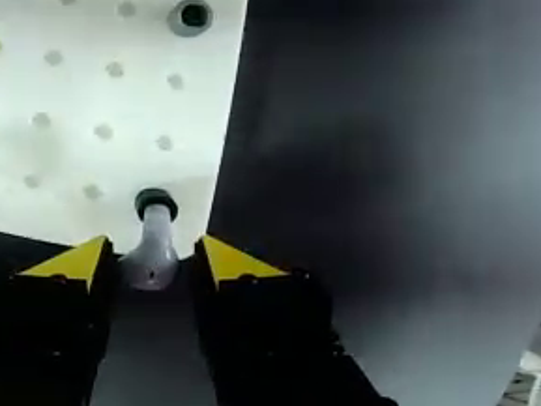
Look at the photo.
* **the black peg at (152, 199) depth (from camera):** 4.7 inches
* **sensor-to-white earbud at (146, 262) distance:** 3.9 inches
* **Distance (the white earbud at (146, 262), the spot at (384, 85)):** 4.8 inches
